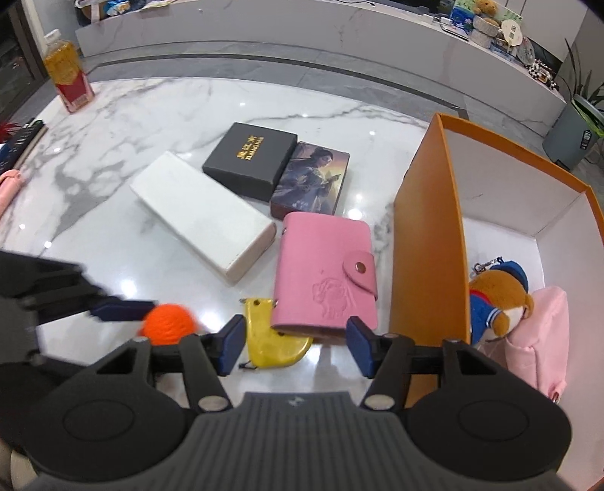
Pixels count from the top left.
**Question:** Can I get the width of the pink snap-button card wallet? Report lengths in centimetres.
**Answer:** 8 cm

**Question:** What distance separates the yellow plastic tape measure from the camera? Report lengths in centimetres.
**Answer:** 20 cm

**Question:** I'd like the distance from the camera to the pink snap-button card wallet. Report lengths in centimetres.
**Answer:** 21 cm

